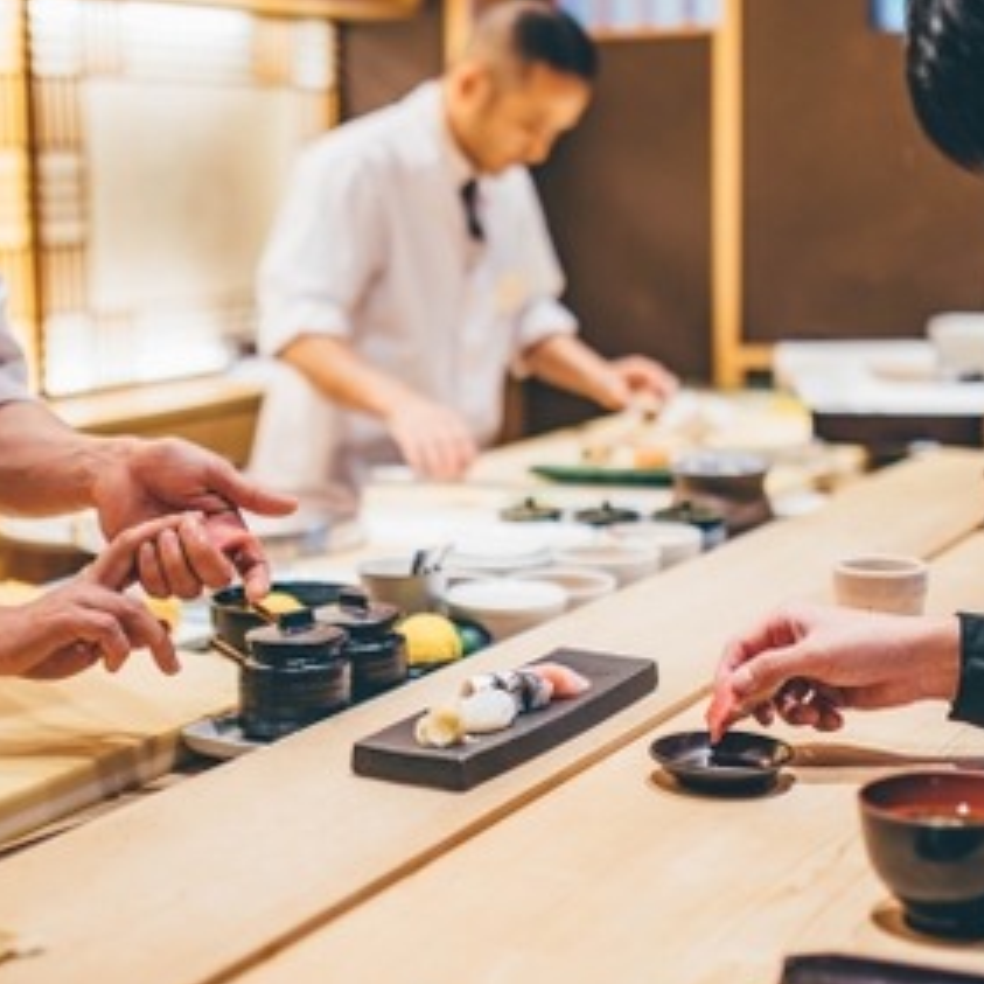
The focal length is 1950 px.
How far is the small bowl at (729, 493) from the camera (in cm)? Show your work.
Edge pixels: (676, 494), (768, 494)
Real size ≈ 15.9 cm
Size in the image = 768 − 676 = 92 px
Depth = focal length × real size / size in the image = 1950 × 15.9 / 92 = 337.0 cm
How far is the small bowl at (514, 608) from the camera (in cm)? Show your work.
Edge pixels: (445, 602), (569, 602)
Real size ≈ 16.3 cm
Size in the image = 569 − 445 = 124 px
Depth = focal length × real size / size in the image = 1950 × 16.3 / 124 = 256.3 cm
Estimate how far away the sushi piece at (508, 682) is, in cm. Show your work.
Edge pixels: (462, 689), (553, 689)
Real size ≈ 9.5 cm
Size in the image = 553 − 462 = 91 px
Depth = focal length × real size / size in the image = 1950 × 9.5 / 91 = 203.6 cm
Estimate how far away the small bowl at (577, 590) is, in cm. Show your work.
Edge pixels: (528, 576), (616, 579)
Real size ≈ 12.5 cm
Size in the image = √((616 − 528)² + (579 − 576)²) = 88 px
Depth = focal length × real size / size in the image = 1950 × 12.5 / 88 = 277.0 cm
